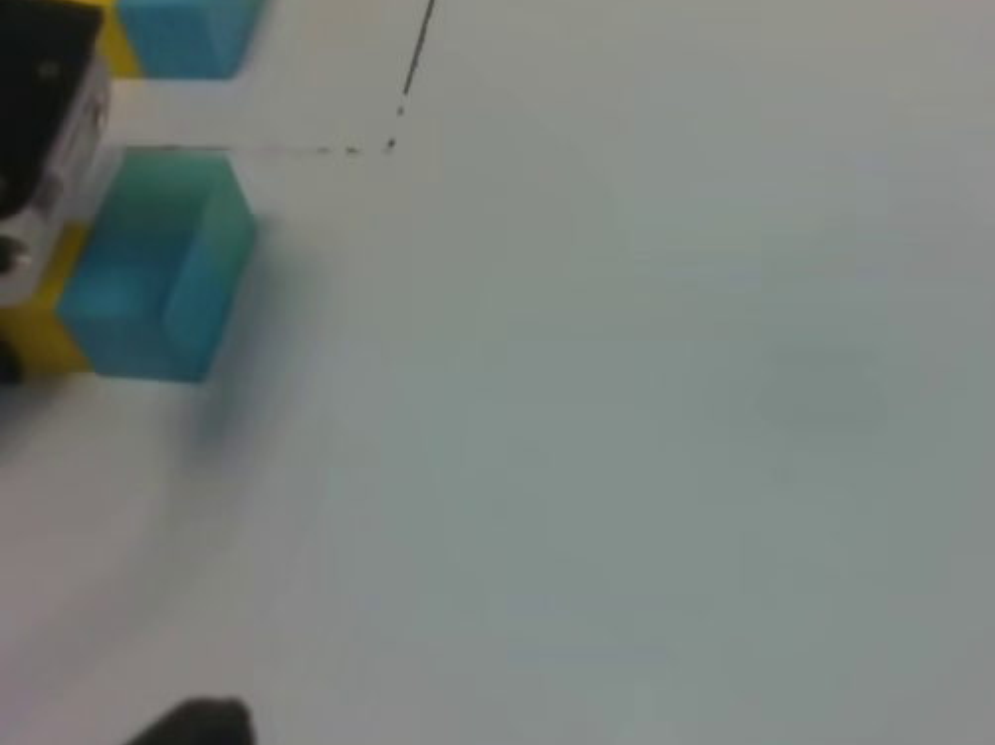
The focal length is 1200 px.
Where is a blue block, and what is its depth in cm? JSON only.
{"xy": [147, 298], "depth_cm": 41.9}
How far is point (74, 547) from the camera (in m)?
0.399
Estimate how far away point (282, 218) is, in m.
0.486
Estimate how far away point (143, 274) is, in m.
0.425
